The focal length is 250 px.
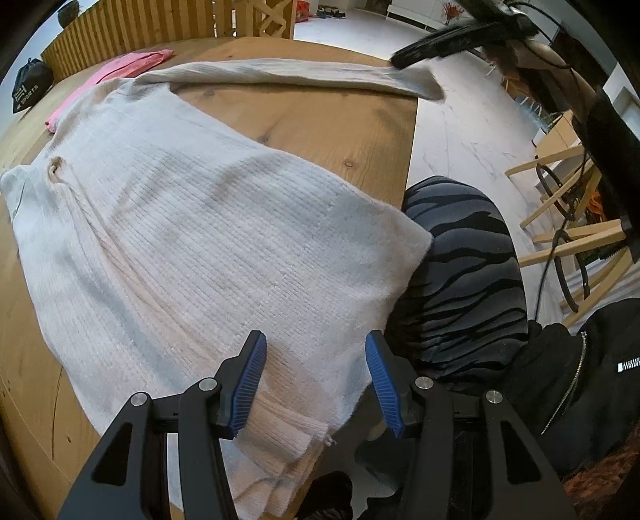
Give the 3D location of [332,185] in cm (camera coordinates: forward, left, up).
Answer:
(14.0, -0.9, 4.9)

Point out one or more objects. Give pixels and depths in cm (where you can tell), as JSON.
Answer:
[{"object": "wooden table", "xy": [320, 119], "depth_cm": 19.4}, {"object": "pink garment", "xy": [127, 65]}, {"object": "cream ribbed sweater", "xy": [192, 239], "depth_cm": 13.5}, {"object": "wooden slat railing", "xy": [132, 31]}]

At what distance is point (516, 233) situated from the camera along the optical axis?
31.58 inches

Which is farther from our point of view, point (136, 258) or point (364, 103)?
point (364, 103)

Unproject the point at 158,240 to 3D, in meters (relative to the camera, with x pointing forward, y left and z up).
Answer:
(0.133, 0.101, 0.018)

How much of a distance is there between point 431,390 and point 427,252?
0.337 ft

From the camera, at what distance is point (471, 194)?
0.151 metres

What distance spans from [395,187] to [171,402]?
0.192 meters

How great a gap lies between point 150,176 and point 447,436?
221 millimetres

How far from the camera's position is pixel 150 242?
13.2 cm

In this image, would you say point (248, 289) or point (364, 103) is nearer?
point (248, 289)

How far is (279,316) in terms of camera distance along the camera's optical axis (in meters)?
0.126

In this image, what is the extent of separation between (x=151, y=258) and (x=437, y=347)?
225mm

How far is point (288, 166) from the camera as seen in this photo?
0.483 ft

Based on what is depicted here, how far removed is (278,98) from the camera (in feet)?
0.661

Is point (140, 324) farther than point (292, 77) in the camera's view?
No

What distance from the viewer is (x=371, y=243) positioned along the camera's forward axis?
0.461 ft

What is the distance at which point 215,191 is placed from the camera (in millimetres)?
143
